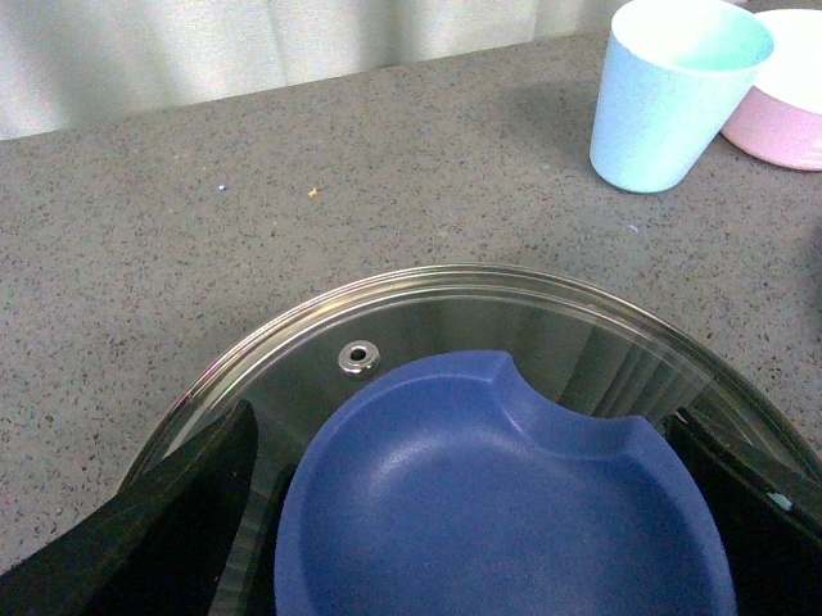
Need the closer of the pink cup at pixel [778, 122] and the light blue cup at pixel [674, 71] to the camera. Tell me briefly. Pretty sure it's the light blue cup.
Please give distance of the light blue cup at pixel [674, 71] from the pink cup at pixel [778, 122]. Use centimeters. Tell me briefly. I'd say 11.0 cm.
